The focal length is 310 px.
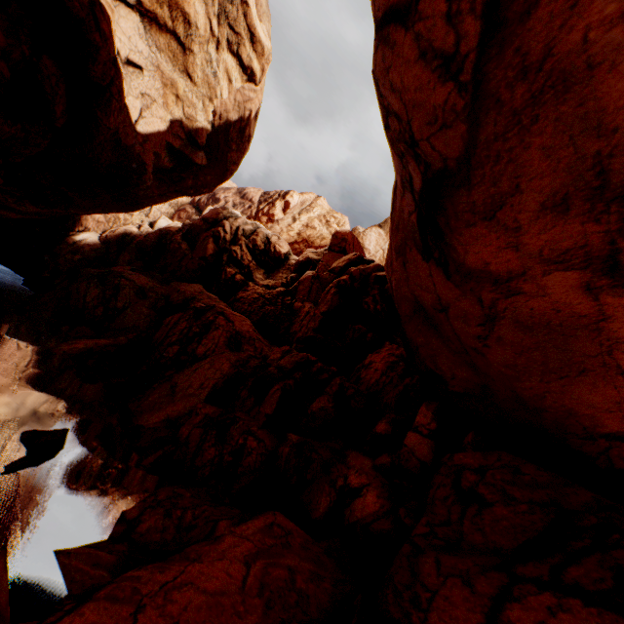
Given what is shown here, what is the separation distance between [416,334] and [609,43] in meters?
8.29

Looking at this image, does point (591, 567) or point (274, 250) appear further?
point (274, 250)

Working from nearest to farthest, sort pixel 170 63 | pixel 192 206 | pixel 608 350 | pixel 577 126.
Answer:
1. pixel 577 126
2. pixel 608 350
3. pixel 170 63
4. pixel 192 206

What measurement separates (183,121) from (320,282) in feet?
51.7

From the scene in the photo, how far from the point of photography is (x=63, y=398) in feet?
51.1

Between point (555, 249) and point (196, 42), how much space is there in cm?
1887

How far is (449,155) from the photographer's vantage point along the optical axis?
530 centimetres

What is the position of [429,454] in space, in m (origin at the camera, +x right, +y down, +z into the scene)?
(4.17, 5.06, 11.06)

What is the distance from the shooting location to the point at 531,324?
6.63m

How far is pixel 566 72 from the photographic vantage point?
148 inches

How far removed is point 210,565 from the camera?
775 cm

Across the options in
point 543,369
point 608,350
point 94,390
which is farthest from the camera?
point 94,390

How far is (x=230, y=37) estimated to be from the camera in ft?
55.4

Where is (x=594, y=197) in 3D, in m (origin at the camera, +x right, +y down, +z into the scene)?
(4.02, -1.63, 4.44)

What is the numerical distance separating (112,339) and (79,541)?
1669 cm

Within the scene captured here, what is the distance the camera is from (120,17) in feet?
41.0

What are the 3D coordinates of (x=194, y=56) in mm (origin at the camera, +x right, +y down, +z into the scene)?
(-6019, -13112, 15984)

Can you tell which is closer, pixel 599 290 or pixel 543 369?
pixel 599 290

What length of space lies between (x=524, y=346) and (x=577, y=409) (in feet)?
5.56

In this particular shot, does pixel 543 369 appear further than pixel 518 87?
Yes

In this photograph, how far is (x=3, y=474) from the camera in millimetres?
9875

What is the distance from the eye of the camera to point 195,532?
9.29 metres

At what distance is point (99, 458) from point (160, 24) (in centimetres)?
1905
